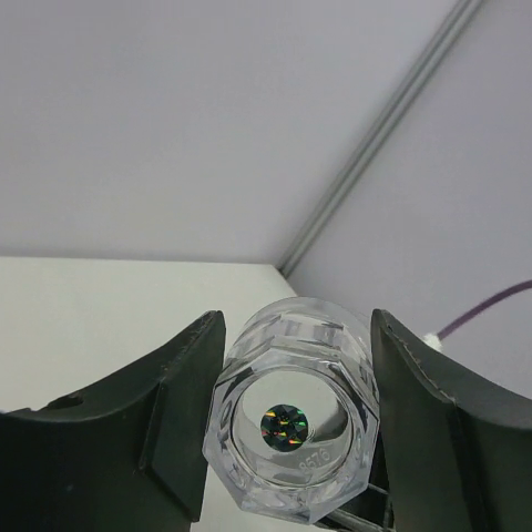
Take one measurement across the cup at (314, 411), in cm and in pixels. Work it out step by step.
Actual size ~ 4.7 cm
Edge pixels: (213, 391), (378, 425)
Apparent size = sqrt((378 - 213)**2 + (425 - 391)**2) = 168 px
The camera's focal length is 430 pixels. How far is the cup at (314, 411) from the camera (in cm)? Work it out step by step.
Depth = focal length * actual size / apparent size = 430 * 4.7 / 168 = 12.0 cm
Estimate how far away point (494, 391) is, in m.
0.08
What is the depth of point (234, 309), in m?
0.76
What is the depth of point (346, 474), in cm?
11.9
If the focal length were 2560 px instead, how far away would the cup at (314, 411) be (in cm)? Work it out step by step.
Depth = focal length * actual size / apparent size = 2560 * 4.7 / 168 = 71.6 cm
